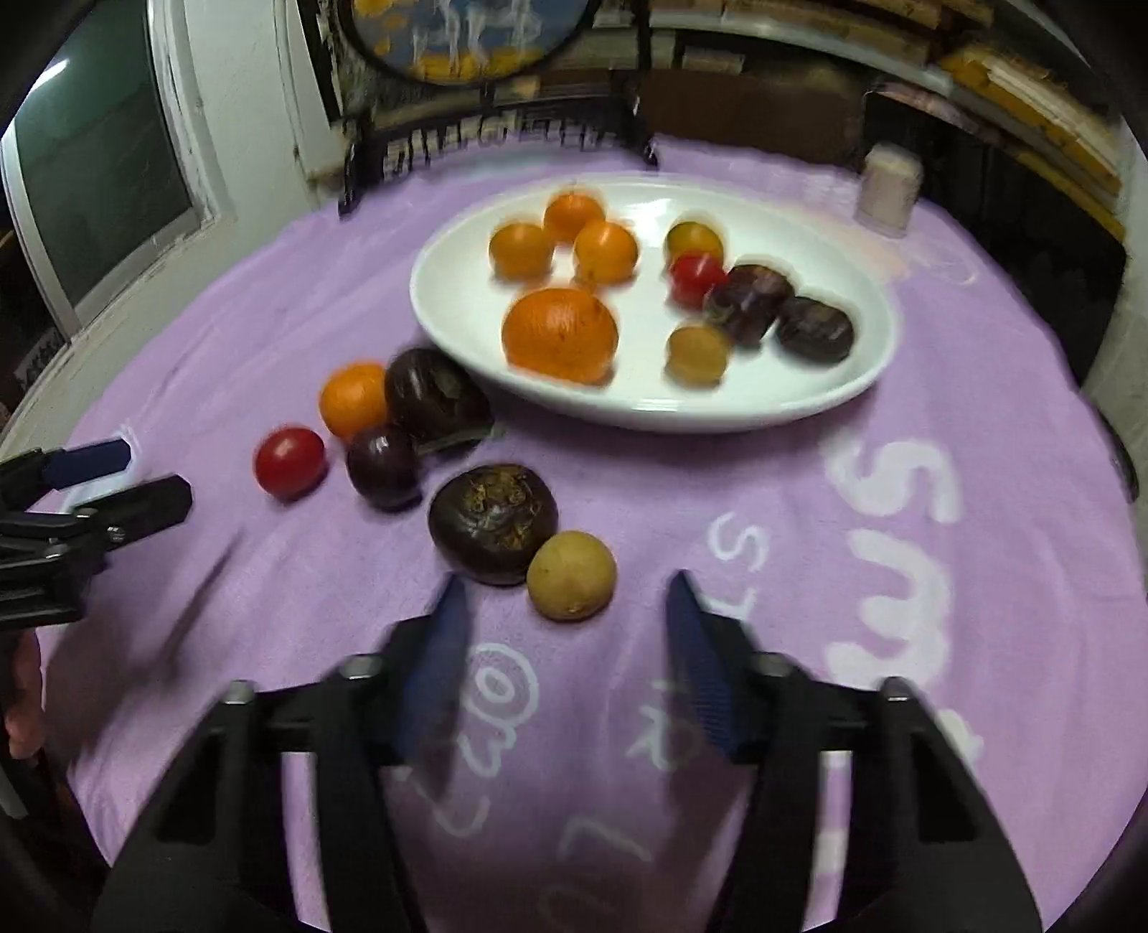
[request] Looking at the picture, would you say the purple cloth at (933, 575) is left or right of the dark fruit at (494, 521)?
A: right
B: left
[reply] A
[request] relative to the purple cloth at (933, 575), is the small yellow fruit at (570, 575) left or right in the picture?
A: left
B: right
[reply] A
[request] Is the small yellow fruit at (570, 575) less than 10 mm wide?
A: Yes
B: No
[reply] B
